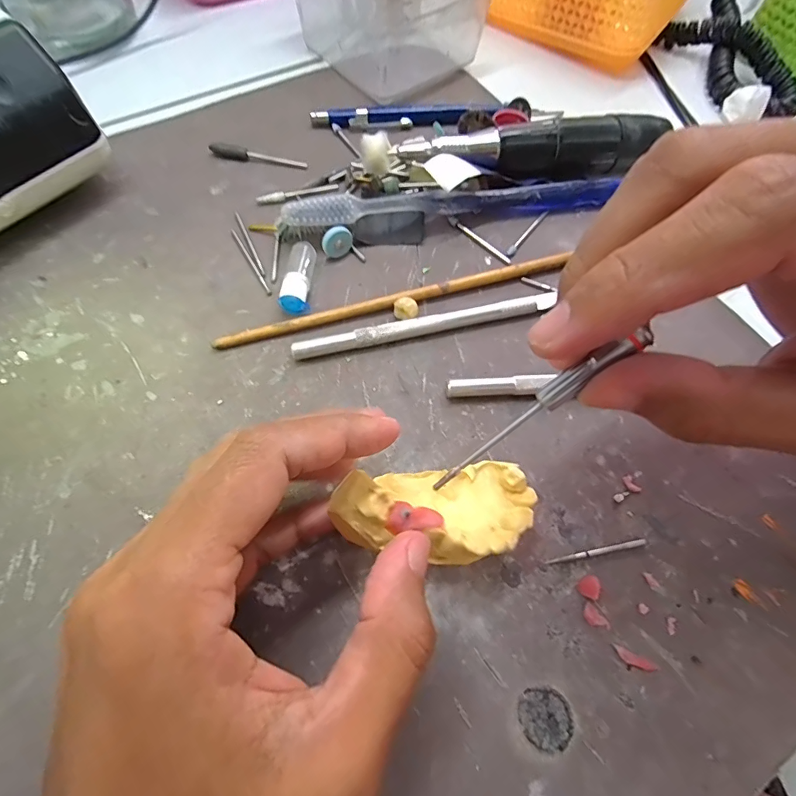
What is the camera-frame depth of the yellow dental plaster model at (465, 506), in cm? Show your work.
Opposite edges: (327, 513), (537, 499)
Actual size across the line of sight ≈ 7.2 cm
Size in the image = √((537 - 327)² + (513 - 499)²) = 210 px
Focal length ≈ 450 px
Distance from the camera = focal length · actual size / size in the image = 450 · 7.2 / 210 = 15.4 cm
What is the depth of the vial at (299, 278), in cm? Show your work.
Opposite edges: (301, 241), (292, 316)
Actual size across the line of sight ≈ 3.5 cm
Size in the image = √((301 - 292)² + (316 - 241)²) = 76 px
Distance from the camera = focal length · actual size / size in the image = 450 · 3.5 / 76 = 20.7 cm
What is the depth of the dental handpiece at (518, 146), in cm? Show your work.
Opposite edges: (397, 146), (668, 131)
Actual size across the line of sight ≈ 14.7 cm
Size in the image = √((668 - 397)² + (146 - 131)²) = 271 px
Distance from the camera = focal length · actual size / size in the image = 450 · 14.7 / 271 = 24.4 cm
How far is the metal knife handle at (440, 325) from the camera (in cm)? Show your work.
Opposite edges: (290, 353), (557, 299)
Actual size across the line of sight ≈ 12.4 cm
Size in the image = √((557 - 290)² + (353 - 299)²) = 272 px
Distance from the camera = focal length · actual size / size in the image = 450 · 12.4 / 272 = 20.5 cm
